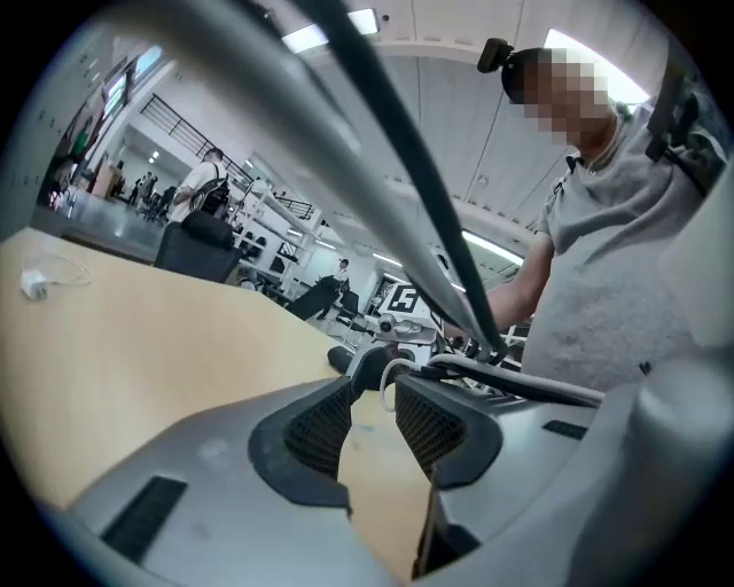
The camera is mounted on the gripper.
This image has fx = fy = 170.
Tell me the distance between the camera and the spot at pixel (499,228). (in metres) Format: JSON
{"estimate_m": 2.10}
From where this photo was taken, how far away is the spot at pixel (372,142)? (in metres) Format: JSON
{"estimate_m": 1.84}
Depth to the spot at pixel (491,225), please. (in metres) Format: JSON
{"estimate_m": 2.13}
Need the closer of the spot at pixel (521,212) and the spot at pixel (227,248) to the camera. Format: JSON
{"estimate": "spot at pixel (227,248)"}
